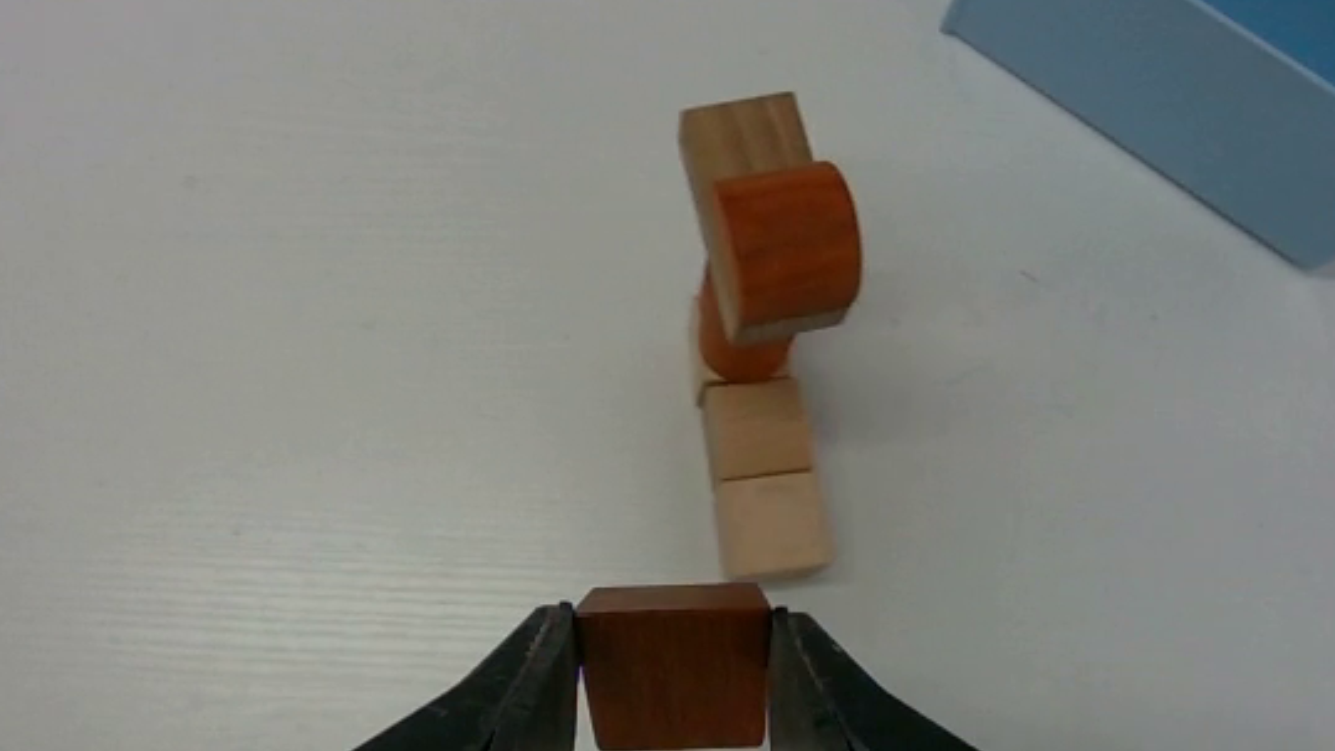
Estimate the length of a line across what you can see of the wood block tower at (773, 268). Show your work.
Actual size ≈ 13.4 cm
Edge pixels: (765, 98), (790, 573)
Apparent size = sqrt((790 - 765)^2 + (573 - 98)^2) = 476 px
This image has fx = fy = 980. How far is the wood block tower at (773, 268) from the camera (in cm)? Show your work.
Depth = focal length * actual size / apparent size = 980 * 13.4 / 476 = 27.6 cm
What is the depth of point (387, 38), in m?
0.357
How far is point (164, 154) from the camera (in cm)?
34.4
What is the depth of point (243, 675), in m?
0.309
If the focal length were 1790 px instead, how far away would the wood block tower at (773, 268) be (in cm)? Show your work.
Depth = focal length * actual size / apparent size = 1790 * 13.4 / 476 = 50.4 cm
